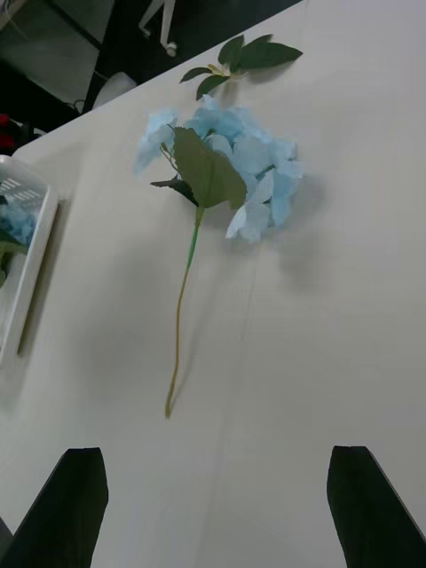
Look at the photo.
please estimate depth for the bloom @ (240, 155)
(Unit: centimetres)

27.6 centimetres

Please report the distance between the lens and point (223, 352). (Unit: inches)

13.2 inches

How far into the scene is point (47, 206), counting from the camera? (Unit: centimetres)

61.0 centimetres

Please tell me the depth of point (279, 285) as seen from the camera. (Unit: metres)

0.314 metres

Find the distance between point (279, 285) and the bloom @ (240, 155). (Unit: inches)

4.6 inches

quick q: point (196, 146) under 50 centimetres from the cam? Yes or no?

yes

